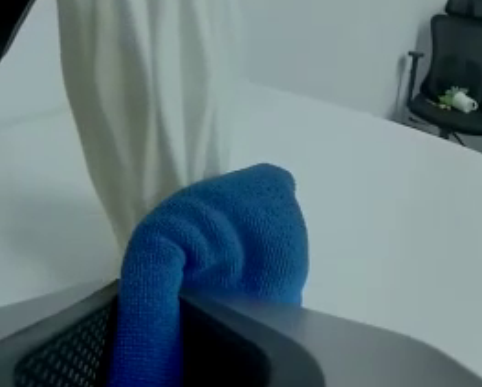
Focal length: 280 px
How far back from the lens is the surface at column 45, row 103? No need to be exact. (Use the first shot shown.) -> 32 cm.
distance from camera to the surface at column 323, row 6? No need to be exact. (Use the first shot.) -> 74 cm.
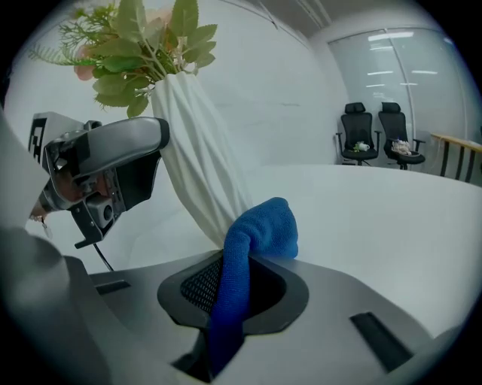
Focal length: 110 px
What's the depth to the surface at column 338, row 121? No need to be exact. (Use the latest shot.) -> 135 cm.
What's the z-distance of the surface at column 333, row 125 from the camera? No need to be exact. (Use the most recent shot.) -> 122 cm.
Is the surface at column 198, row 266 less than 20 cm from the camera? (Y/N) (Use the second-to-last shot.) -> Y.
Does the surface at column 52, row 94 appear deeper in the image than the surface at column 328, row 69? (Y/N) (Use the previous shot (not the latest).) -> N.
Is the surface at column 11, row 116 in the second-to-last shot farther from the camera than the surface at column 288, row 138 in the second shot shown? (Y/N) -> N.
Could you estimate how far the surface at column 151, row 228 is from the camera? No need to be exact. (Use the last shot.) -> 33 cm.
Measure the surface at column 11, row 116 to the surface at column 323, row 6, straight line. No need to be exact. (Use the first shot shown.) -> 87 cm.
